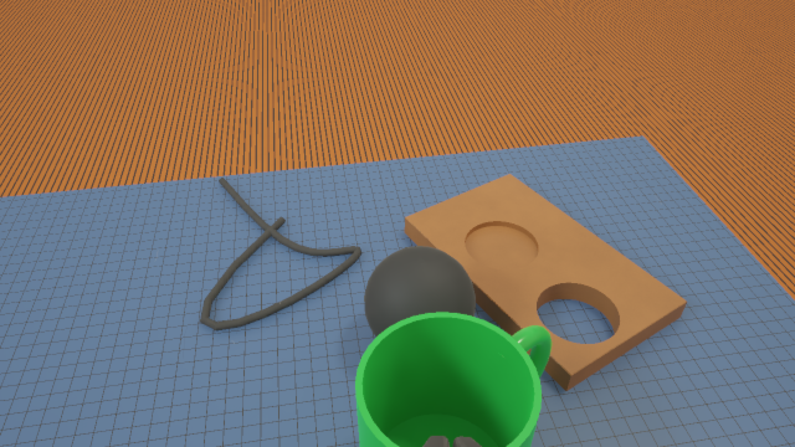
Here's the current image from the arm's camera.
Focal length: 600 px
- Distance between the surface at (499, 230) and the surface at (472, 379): 161 mm
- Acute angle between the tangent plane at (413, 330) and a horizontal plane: 90 degrees
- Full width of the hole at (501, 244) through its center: 52 mm
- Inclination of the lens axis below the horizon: 40 degrees
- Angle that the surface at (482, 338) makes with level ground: 90 degrees
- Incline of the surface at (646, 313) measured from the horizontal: 0 degrees
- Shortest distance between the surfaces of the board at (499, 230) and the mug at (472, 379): 27 mm
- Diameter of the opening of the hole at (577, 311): 51 mm
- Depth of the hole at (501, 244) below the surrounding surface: 5 mm
